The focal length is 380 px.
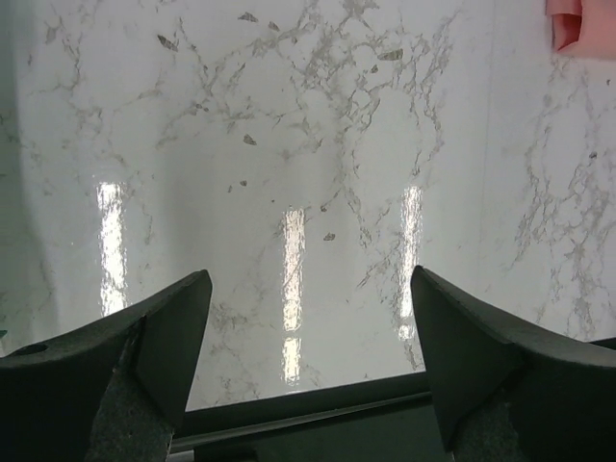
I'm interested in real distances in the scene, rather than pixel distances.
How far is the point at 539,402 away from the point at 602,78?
50.0 centimetres

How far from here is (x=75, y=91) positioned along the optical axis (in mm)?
250

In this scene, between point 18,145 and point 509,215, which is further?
point 509,215

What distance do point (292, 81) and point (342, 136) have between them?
0.060 meters

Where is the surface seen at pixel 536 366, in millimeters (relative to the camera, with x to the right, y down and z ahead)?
(39, 23, 65)

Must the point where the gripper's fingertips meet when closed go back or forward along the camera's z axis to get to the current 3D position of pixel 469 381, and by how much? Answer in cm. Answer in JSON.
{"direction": "back", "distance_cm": 5.5}

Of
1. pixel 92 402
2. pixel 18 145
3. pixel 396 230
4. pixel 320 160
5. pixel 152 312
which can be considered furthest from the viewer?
pixel 396 230

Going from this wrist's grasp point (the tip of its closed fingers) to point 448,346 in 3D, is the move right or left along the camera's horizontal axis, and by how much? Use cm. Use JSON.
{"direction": "right", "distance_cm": 4.0}

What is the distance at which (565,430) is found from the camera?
0.061 m

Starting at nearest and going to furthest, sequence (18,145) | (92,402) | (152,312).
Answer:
(92,402)
(152,312)
(18,145)

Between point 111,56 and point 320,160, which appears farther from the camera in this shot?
point 320,160

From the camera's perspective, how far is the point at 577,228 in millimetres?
434

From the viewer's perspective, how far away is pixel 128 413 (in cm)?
8.3

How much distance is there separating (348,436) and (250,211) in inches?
9.11

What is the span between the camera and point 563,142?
0.411 m

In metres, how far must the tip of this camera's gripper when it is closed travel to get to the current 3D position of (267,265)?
0.165

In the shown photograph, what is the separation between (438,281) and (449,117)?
0.278m

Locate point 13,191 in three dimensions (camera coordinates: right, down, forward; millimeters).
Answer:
(-196, -27, 244)

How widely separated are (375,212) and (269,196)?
0.324ft

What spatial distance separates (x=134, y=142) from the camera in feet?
0.871

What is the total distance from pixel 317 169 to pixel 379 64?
0.108m

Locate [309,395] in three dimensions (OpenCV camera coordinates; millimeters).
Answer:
(-4, 146, 338)

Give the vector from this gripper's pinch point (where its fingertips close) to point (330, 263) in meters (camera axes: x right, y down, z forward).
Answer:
(0.017, 0.008, 0.180)

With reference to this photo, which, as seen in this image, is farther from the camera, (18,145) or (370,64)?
(370,64)

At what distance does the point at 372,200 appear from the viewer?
33.7 centimetres

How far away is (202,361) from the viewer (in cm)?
30.0

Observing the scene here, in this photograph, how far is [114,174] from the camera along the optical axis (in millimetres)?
263
